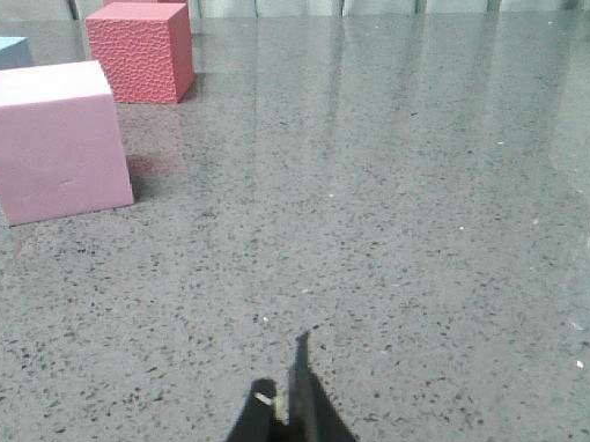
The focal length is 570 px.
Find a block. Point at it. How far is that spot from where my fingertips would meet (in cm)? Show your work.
Where the fingertips would meet: at (290, 420), depth ≈ 11.7 cm
Block: at (44, 118), depth ≈ 26.4 cm
Ahead = object depth − fingertip depth = 26.4 − 11.7 = 14.7 cm
Right of the fingertips ≈ -11.0 cm
Down from the fingertips ≈ -9.9 cm
Distance = √(ahead² + right² + down²) = √(14.7² + (-11.0)² + (-9.9)²) = 20.9 cm
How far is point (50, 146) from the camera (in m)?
0.27
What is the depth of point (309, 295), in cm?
23.4
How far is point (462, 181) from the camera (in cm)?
31.8
